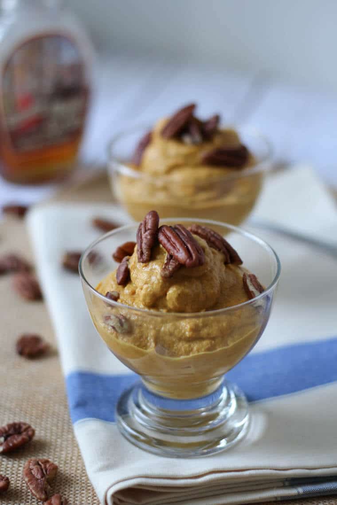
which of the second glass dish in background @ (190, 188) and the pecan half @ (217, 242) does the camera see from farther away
The second glass dish in background
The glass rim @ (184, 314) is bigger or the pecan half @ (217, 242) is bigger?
The glass rim
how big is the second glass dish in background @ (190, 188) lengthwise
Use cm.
9.5 cm
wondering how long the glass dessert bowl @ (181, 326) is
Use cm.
11.3 cm
